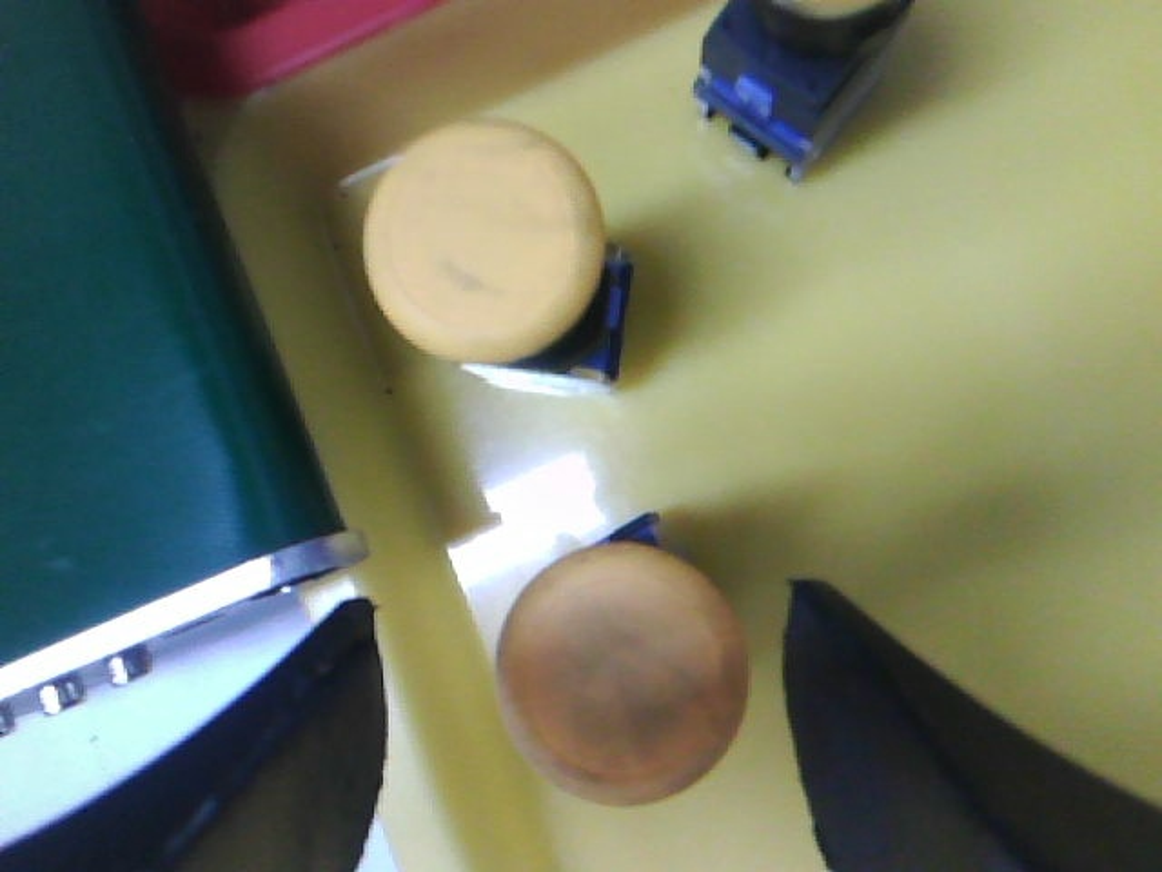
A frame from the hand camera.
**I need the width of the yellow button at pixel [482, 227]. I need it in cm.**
3.8 centimetres

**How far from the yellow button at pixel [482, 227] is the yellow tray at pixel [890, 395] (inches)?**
4.4 inches

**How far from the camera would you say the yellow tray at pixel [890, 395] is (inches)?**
8.1 inches

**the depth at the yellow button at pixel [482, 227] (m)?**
0.140 metres

